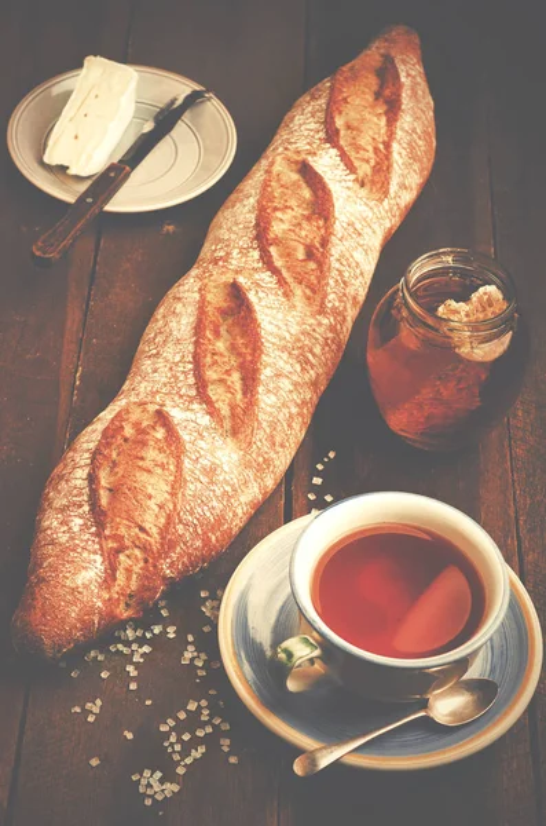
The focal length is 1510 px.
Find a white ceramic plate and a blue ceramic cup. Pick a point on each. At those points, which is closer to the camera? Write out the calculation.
White ceramic plate: pixel (164, 163), depth ≈ 94.9 cm
Blue ceramic cup: pixel (367, 665), depth ≈ 63.9 cm
Depths: 63.9 < 94.9
Closer: blue ceramic cup
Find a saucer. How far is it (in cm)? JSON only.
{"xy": [343, 709], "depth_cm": 67.8}
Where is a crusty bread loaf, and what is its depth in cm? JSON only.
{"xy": [234, 353], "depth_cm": 79.3}
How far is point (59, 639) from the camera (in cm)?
69.9
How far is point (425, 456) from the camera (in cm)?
82.3
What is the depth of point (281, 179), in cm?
87.5
